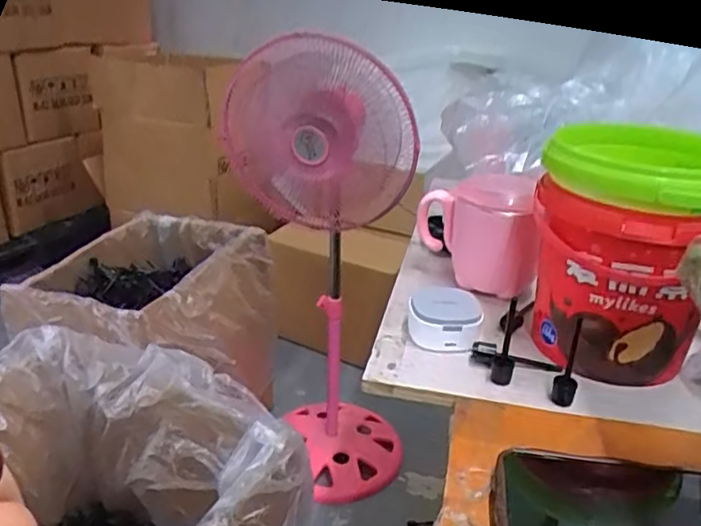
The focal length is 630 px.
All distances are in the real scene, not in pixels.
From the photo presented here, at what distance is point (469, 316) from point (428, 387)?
0.068 m

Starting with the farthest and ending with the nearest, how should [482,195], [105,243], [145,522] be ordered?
[105,243] → [145,522] → [482,195]

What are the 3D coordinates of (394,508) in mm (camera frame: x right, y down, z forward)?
(88, 491, 1266)

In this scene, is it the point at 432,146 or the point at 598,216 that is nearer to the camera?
the point at 598,216

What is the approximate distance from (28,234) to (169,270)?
1074mm

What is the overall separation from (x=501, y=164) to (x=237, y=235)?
89.6cm

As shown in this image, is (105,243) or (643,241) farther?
(105,243)

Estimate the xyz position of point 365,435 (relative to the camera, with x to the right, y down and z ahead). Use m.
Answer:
(0.034, 0.381, 1.392)

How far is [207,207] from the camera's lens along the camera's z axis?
1.721 metres

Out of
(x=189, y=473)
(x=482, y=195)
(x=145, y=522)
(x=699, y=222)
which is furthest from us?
(x=145, y=522)

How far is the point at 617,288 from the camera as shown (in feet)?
1.314

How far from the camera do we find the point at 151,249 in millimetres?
1448

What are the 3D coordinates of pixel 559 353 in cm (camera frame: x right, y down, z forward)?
(14.8, 6.4, 44.9)

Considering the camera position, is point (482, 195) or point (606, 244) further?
point (482, 195)

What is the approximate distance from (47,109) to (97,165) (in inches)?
17.76

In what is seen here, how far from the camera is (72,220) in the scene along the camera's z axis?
2321 millimetres

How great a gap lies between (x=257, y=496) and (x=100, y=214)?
189.7 centimetres

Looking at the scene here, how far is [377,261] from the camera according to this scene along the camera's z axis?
180.3cm

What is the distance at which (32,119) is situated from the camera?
7.347 ft

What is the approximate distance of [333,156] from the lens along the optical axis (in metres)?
1.029

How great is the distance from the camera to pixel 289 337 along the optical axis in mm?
1801

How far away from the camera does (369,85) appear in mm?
1012

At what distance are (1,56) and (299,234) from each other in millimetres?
1287
